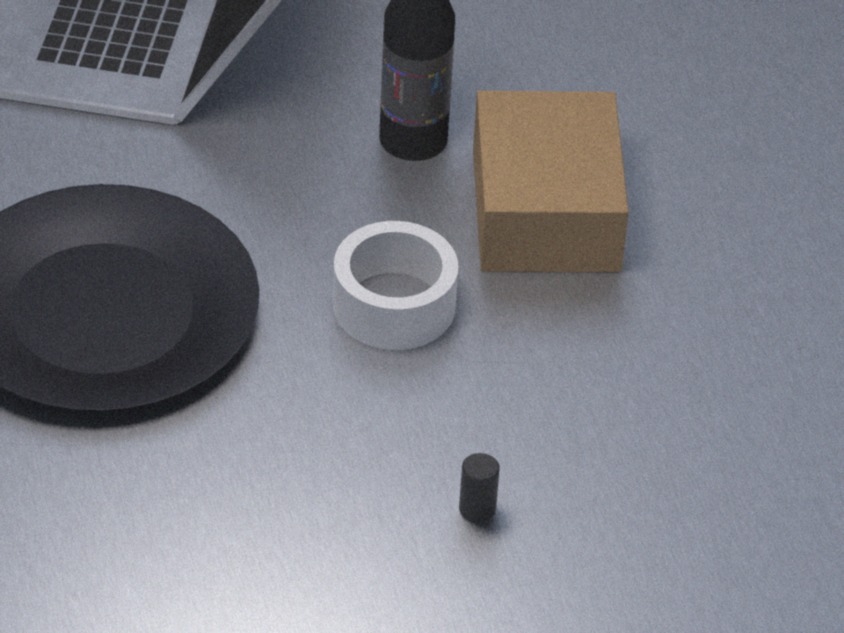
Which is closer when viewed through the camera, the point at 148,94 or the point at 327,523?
the point at 327,523

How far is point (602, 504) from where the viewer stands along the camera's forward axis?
2.58m

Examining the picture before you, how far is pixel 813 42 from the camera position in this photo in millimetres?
2970

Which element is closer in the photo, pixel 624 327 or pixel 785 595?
pixel 785 595

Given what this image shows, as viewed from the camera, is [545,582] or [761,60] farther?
[761,60]

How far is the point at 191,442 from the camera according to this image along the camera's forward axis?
8.541 feet

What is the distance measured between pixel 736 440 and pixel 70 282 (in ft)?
1.84

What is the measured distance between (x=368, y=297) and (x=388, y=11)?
0.849 ft

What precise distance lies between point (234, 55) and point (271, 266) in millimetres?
188

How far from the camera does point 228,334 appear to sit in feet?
8.74

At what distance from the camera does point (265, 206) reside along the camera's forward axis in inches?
109.99

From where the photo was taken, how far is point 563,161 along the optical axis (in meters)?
2.74

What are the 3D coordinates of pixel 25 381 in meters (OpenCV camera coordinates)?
(-0.316, 0.052, 2.620)

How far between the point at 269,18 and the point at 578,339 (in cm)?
47.2

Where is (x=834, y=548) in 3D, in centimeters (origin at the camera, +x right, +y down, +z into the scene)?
(32.0, 18.0, 255.4)

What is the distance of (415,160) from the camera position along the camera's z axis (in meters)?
2.84

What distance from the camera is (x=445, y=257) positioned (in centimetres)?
269.2
